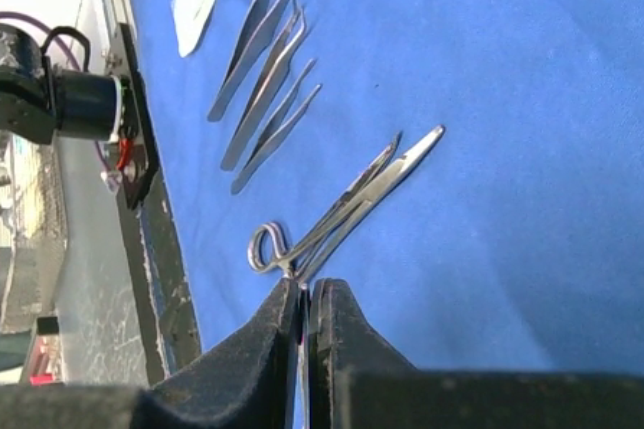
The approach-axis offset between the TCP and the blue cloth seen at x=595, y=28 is 5.5 cm.
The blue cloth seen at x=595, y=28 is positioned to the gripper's right.
